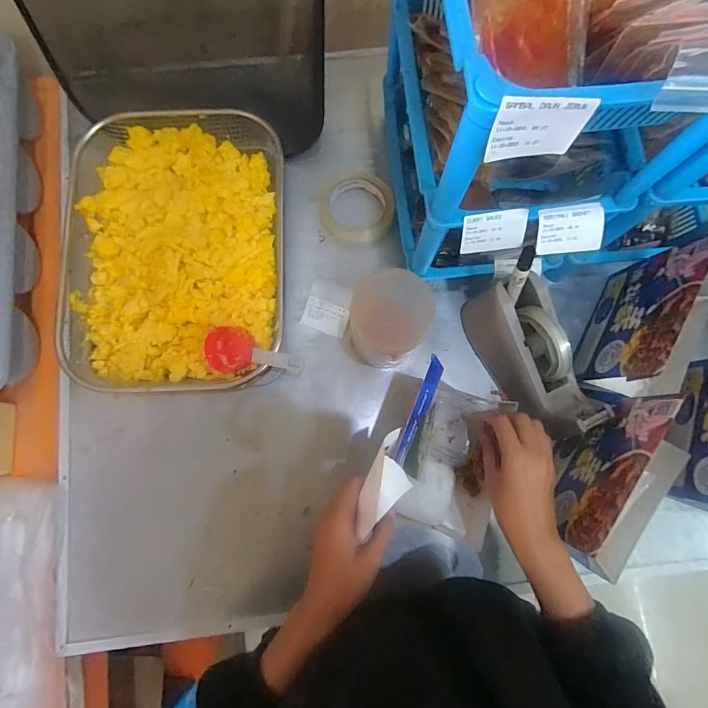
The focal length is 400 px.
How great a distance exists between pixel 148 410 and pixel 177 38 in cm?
60.1

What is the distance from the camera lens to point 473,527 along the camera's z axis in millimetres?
497

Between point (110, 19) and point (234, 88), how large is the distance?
18.4 cm

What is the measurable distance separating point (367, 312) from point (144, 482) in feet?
1.207

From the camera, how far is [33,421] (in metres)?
0.551

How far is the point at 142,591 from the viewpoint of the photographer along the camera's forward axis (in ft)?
1.606

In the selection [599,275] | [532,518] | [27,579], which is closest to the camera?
[532,518]

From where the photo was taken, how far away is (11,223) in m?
0.496

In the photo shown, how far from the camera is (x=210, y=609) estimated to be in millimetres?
481

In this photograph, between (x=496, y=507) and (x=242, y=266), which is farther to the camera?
(x=242, y=266)

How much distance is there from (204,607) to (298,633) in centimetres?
21.2

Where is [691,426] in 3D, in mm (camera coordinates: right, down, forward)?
(406, 87, 478)

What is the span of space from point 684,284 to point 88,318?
686mm

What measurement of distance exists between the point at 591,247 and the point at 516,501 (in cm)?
25.2

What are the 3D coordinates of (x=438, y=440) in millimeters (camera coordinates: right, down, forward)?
(101, 103, 477)

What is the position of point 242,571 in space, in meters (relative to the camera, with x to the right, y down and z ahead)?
(-0.137, 0.268, 0.490)

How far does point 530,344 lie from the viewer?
1.509ft

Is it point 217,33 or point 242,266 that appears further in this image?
point 217,33

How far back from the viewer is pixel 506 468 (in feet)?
1.248

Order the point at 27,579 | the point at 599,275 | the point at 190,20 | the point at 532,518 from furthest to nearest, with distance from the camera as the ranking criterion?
the point at 190,20 → the point at 599,275 → the point at 27,579 → the point at 532,518

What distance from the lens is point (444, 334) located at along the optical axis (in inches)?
21.46

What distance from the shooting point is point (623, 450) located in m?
0.395

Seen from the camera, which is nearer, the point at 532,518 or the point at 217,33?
the point at 532,518
